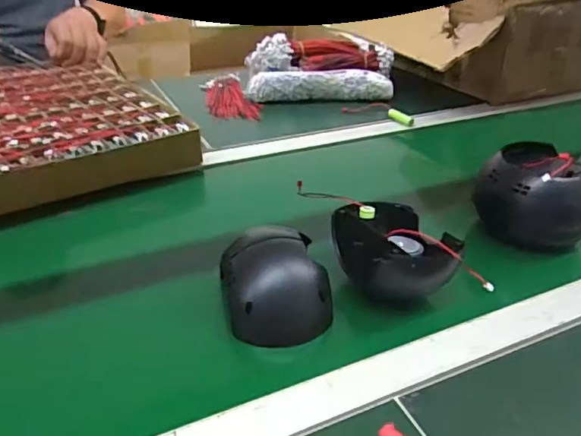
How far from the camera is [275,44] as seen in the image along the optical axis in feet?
3.34

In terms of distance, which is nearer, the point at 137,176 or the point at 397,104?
the point at 137,176

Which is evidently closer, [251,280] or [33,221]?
[251,280]

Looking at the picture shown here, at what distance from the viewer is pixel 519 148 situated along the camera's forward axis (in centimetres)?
60.6

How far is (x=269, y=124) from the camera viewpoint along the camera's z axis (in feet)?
3.03

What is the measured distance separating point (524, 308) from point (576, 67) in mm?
730

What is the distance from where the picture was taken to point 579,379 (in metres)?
0.43

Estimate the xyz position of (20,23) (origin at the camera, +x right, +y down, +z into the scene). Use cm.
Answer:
(-53.4, -38.4, 108.1)

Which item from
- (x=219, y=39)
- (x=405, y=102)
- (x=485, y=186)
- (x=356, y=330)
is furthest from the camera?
(x=219, y=39)

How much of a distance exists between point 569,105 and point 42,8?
1078 mm

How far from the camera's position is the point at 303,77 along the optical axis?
0.97 metres

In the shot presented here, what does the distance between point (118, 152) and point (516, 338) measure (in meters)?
0.50

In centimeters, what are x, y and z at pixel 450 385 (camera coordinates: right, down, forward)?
(12.6, 13.2, 42.3)

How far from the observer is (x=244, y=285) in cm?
47.5

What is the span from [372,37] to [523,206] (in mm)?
612

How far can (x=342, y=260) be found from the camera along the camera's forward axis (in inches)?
20.66

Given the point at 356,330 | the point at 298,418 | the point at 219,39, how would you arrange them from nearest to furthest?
the point at 298,418, the point at 356,330, the point at 219,39

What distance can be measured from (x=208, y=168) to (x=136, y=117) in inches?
4.84

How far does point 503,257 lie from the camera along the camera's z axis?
609 millimetres

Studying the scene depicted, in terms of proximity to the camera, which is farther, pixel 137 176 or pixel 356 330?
pixel 137 176

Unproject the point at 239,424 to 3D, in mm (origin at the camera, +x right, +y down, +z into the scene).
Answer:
(-36, 149, 388)

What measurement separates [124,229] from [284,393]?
36.2 centimetres

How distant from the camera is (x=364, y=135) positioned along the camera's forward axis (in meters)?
0.91
